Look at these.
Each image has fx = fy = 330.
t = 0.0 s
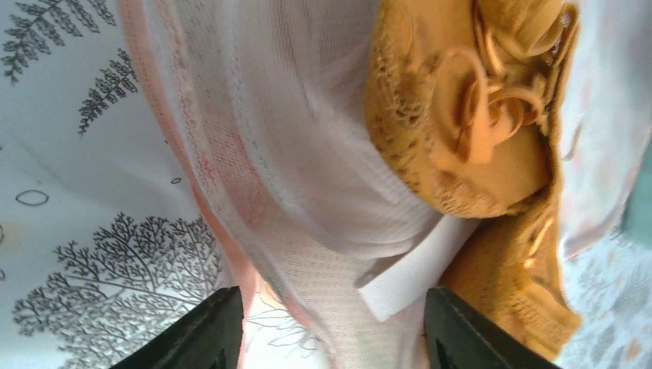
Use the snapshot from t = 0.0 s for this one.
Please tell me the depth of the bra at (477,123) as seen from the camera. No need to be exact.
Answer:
The depth is 119 millimeters.
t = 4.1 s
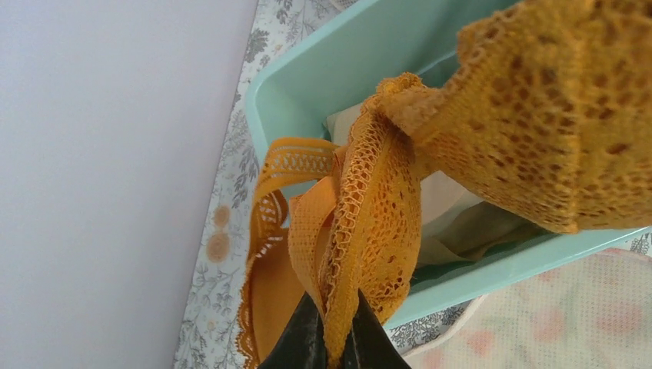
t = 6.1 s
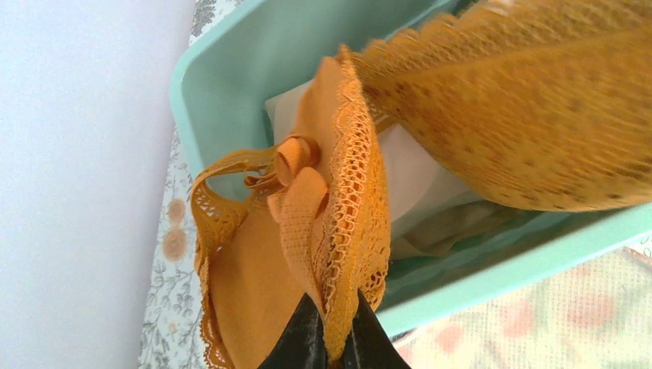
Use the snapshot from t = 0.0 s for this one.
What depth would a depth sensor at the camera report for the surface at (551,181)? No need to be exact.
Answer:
146 millimeters from the camera.
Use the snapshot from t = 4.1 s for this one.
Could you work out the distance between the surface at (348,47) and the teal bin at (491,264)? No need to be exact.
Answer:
They're about 200 millimeters apart.
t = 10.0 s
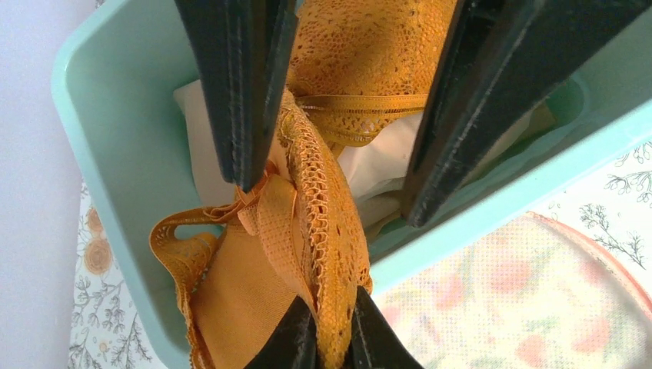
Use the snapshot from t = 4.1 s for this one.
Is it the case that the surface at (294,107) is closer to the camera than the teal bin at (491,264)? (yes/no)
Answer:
No
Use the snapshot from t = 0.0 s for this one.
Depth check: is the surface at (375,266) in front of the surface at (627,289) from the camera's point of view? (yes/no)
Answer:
Yes
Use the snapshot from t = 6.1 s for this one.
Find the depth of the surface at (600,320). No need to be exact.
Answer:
231 millimeters or so.
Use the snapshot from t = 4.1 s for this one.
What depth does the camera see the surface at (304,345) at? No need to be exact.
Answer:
Estimated at 60 millimeters.
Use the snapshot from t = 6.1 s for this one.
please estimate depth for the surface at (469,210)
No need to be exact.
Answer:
Approximately 242 millimeters.
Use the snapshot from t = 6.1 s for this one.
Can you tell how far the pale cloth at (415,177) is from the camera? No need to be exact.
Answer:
Close to 212 millimeters.
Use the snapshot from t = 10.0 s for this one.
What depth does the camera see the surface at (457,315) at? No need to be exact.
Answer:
It's roughly 258 millimeters from the lens.
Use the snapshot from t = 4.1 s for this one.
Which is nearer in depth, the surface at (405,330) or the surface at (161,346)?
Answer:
It's the surface at (405,330).
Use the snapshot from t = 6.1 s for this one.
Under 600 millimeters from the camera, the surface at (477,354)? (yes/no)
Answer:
Yes
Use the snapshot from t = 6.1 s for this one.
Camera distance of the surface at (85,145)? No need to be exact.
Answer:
Estimated at 339 millimeters.
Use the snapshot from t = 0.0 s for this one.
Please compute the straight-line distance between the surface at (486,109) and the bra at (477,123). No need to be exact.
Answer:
Close to 8 millimeters.
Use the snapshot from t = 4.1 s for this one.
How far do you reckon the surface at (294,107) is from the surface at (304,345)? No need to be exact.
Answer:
Approximately 264 millimeters.
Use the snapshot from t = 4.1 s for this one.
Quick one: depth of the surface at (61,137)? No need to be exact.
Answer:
Around 299 millimeters.
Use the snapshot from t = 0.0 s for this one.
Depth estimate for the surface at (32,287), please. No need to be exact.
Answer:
About 92 millimeters from the camera.
